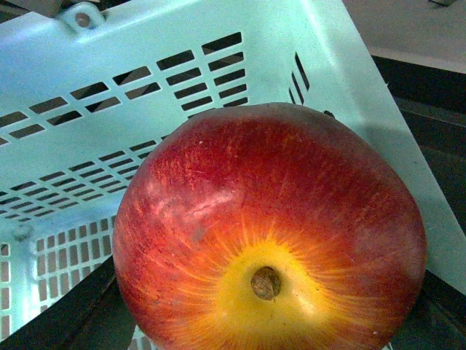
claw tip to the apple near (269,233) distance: 4.1 cm
